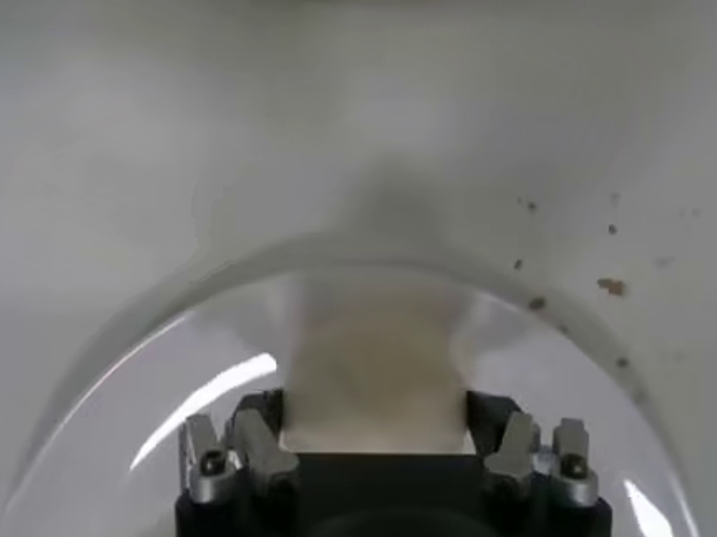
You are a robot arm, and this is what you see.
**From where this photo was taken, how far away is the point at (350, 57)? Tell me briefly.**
The point at (350, 57) sits 28.6 cm from the camera.

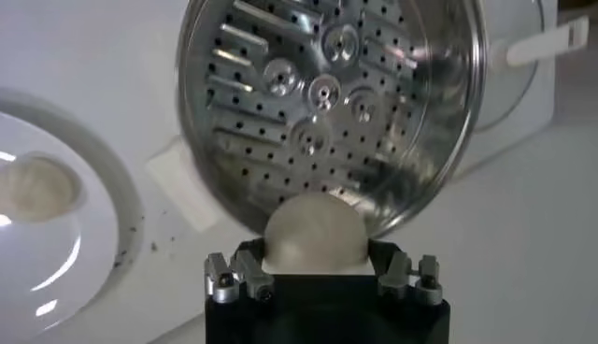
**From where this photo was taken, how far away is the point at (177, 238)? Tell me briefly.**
The point at (177, 238) sits 47.4 cm from the camera.

